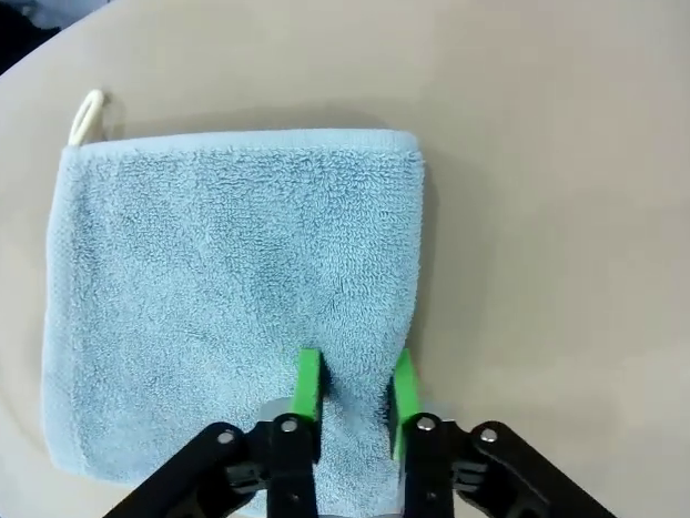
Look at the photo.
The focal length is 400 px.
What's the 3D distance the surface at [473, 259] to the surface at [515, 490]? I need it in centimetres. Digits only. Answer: 8.6
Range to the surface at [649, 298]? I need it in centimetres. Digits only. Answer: 12.8
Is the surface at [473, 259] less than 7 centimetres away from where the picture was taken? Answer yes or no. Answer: no
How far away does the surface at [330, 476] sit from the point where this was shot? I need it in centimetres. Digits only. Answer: 15.2
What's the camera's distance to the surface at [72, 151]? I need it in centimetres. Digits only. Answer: 14.7
